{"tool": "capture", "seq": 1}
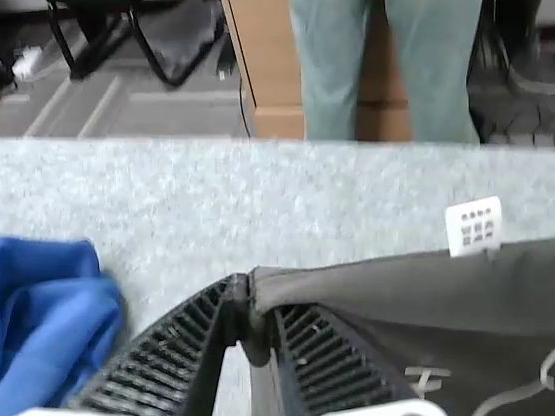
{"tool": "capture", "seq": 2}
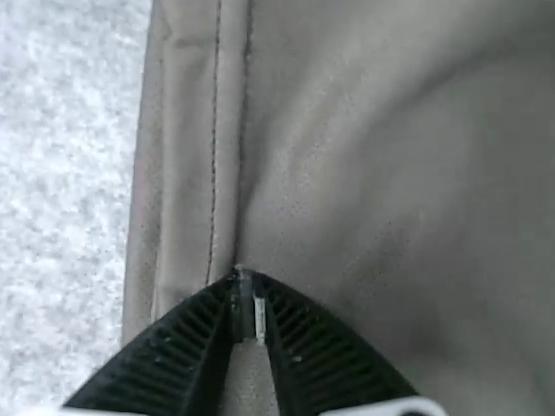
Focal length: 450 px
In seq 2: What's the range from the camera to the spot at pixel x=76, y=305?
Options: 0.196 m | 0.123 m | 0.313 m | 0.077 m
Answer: 0.123 m
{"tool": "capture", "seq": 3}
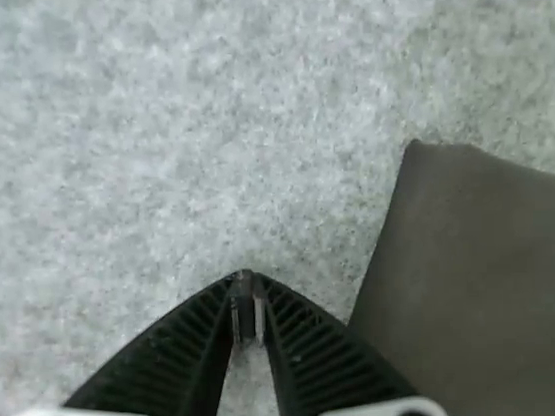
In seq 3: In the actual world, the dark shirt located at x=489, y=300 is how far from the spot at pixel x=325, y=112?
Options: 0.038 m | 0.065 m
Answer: 0.065 m
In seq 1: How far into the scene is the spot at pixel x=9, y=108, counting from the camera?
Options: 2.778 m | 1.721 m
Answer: 1.721 m
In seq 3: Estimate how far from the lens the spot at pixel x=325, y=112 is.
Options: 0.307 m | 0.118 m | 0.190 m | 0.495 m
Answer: 0.118 m
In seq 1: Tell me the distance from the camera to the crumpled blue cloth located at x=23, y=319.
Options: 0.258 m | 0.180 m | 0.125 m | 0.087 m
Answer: 0.258 m
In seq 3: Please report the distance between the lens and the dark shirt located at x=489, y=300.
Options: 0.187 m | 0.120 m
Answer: 0.120 m
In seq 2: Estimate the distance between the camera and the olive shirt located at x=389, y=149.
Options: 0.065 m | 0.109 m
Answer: 0.109 m
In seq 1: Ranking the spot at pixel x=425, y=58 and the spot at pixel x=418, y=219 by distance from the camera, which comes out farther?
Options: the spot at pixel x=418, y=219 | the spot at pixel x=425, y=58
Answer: the spot at pixel x=425, y=58
